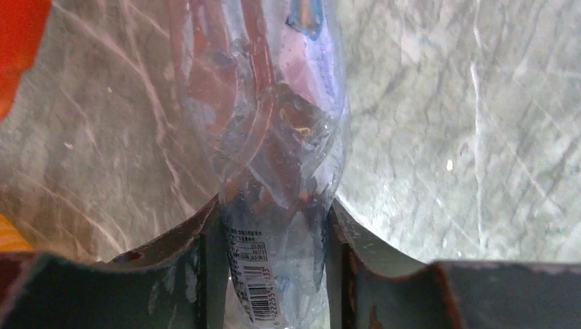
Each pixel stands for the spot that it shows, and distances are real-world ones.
<question>Find the distance between the spot at (351, 318) and the spot at (227, 200).</question>
<answer>~0.059 m</answer>
<question>camera to the spot at (351, 318) distance pls</question>
<answer>~0.081 m</answer>
<question>Checking: how far is the spot at (552, 222) from my camera right now?</question>
<answer>~0.154 m</answer>
<question>By how much does the camera's distance to the spot at (147, 131) exceed its distance to the spot at (279, 258)?</question>
<answer>~0.024 m</answer>
